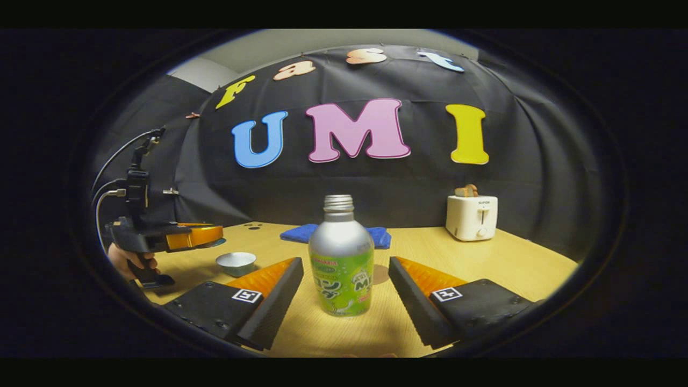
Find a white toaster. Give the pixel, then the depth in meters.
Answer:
[472,216], 0.379 meters

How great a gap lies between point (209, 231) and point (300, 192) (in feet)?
1.568

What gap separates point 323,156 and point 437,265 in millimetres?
539

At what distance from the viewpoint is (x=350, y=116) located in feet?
1.823

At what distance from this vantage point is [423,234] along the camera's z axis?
54.8 cm

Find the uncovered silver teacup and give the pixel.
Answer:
(236, 263)

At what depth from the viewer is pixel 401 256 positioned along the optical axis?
39.0 cm

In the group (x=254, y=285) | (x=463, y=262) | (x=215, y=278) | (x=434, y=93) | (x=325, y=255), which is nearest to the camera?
(x=254, y=285)

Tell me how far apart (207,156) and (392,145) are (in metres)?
0.911

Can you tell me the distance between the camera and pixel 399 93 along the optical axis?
49.5cm

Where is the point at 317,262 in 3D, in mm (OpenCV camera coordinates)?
(-26, 70, 154)

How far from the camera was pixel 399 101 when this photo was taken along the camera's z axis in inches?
19.71

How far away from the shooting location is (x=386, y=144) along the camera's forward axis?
0.557 m

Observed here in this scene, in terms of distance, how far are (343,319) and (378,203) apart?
0.495 meters

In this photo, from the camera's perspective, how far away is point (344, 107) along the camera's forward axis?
54.9cm

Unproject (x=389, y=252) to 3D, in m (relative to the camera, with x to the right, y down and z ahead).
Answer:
(0.119, 0.160, 0.421)

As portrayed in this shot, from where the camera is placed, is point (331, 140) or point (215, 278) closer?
point (215, 278)

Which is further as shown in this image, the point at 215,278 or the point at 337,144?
the point at 337,144

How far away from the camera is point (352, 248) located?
0.482 feet
